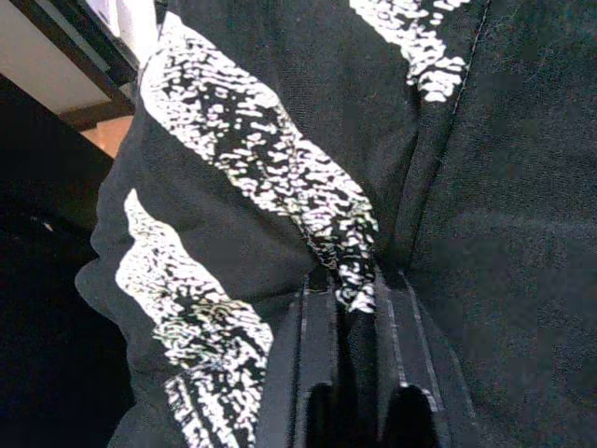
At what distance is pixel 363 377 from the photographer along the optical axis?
0.284ft

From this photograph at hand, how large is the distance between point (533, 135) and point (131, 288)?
130 millimetres

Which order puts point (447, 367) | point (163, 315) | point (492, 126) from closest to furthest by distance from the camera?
point (447, 367)
point (492, 126)
point (163, 315)

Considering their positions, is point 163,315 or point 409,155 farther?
point 163,315

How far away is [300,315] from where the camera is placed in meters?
0.085

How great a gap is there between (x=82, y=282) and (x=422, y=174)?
0.435 feet

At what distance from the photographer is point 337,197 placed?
0.327ft

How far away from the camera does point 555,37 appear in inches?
3.56

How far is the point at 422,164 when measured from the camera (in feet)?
0.314

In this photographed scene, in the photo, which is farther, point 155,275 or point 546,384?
point 155,275

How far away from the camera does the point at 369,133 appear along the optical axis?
98 mm

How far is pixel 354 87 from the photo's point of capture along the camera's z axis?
0.096m

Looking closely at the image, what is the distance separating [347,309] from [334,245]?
1.7 centimetres

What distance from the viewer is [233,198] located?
0.111 metres

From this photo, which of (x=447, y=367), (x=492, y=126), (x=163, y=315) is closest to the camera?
(x=447, y=367)

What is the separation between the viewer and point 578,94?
9.2cm

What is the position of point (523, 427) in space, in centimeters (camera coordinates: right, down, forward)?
(5.4, 4.9, 9.2)

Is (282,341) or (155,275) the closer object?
(282,341)

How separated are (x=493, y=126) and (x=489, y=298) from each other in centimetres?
4.4

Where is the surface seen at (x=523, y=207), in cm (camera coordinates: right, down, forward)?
(5.6, -0.4, 9.6)

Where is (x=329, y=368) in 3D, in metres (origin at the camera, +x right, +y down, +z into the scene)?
(0.005, 0.027, 0.072)

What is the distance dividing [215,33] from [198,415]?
0.111 metres
